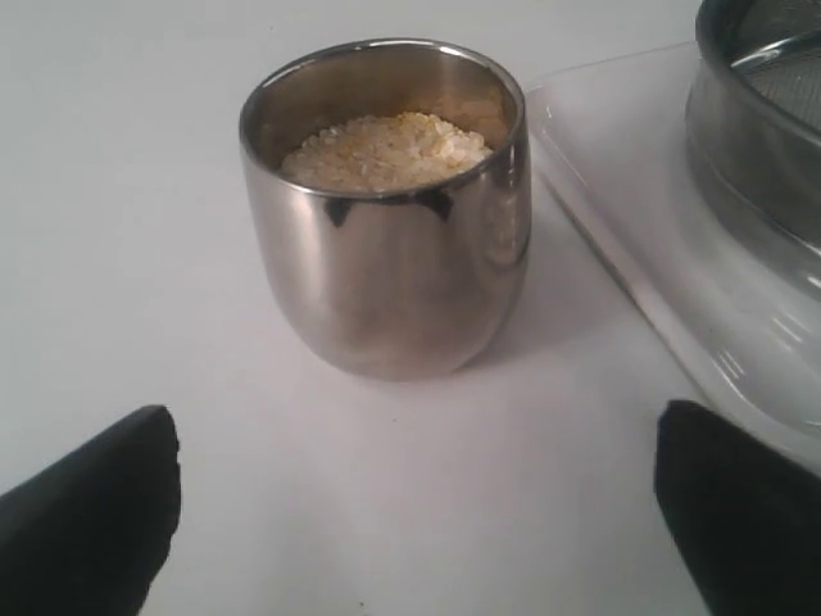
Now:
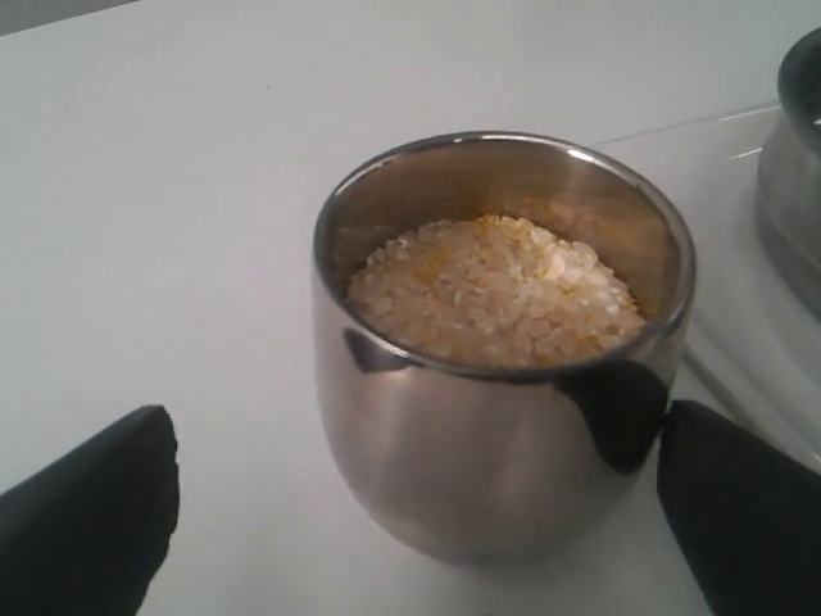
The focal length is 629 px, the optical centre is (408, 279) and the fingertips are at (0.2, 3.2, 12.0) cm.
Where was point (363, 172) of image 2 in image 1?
[286, 72]
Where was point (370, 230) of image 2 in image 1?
[307, 122]
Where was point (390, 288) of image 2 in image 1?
[314, 162]
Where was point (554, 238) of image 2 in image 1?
[455, 129]
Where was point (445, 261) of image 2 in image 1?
[361, 144]
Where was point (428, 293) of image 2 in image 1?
[344, 167]
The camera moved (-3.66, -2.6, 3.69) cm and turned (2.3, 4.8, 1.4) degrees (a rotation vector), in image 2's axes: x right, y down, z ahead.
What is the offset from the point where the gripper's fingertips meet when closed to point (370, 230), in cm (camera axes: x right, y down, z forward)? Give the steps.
Match in image 1: (307, 122)
Lens distortion: small
Corrected for the turn = (307, 122) rotated by (-2.3, -4.8, -1.4) degrees = (250, 149)
Shift in x = 250 - 370 = -120 px
Pixels from centre = 250 - 408 = -158 px
Depth = (focal length * move right - pixels from centre * move ahead) / shift = (629 * (-3.66) - (-158) * 3.69) / (-120) = (-2302.14 - (-583.02)) / (-120) = -1719.12 / (-120) = 14.3 cm
Right of the camera = (x - centre x) * depth / focal length = (370 - 408) * 14.3 / 629 = -0.9 cm
Down from the camera = (y - centre y) * depth / focal length = (230 - 279) * 14.3 / 629 = -1.1 cm
Offset = (right, down, depth) - fingertips = (-0.9, -1.1, 14.3) - (0.2, 3.2, 12.0) = (-1.1, -4.3, 2.3) cm
Between the fingers? no
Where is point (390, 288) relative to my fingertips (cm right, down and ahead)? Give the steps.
Match in image 1: (314, 162)
Lens distortion: small
Corrected for the turn = (314, 162) rotated by (-2.3, -4.8, -1.4) degrees = (258, 189)
Shift in x = 258 - 390 = -132 px
Pixels from centre = 258 - 408 = -150 px
Depth = (focal length * move right - pixels from centre * move ahead) / shift = (629 * (-3.66) - (-150) * 3.69) / (-132) = (-2302.14 - (-553.5)) / (-132) = -1748.64 / (-132) = 13.2 cm
Right of the camera = (x - centre x) * depth / focal length = (390 - 408) * 13.2 / 629 = -0.4 cm
Down from the camera = (y - centre y) * depth / focal length = (288 - 279) * 13.2 / 629 = 0.2 cm
Offset = (right, down, depth) - fingertips = (-0.4, 0.2, 13.2) - (0.2, 3.2, 12.0) = (-0.6, -3.0, 1.2) cm
Between the fingers? no
